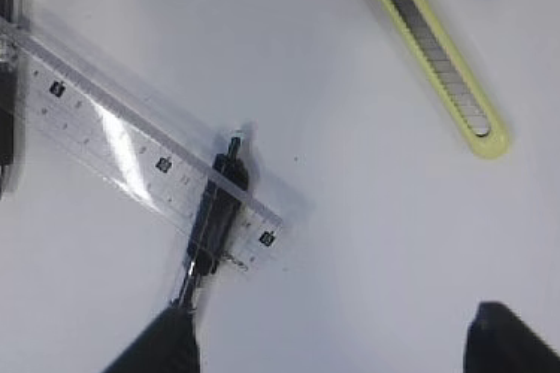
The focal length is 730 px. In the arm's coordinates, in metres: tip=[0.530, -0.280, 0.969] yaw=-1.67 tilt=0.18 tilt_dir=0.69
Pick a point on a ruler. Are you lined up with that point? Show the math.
Ruler: pixel (69, 100)
Where the gripper would land: (372, 107)
Offset right in the image: about -0.117 m
Offset up in the image: about 0.002 m
Image right, in the arm's axes = (cos(yaw), sin(yaw)) = (cos(-1.67), sin(-1.67)) = (-0.099, -0.995)
Image up, in the arm's axes = (-sin(yaw), cos(yaw)) = (0.995, -0.099)
Move = offset right * image right + offset up * image up = -0.117 * (-0.099, -0.995) + 0.002 * (0.995, -0.099) = (0.014, 0.116) m
New position = tip + move = (0.530, -0.280) + (0.014, 0.116) = (0.544, -0.164) m
Distance to move = sqrt(0.014^2 + 0.116^2) = 0.117 m
Lined up (within 0.02 m)? 0.117 >= 0.02, so no
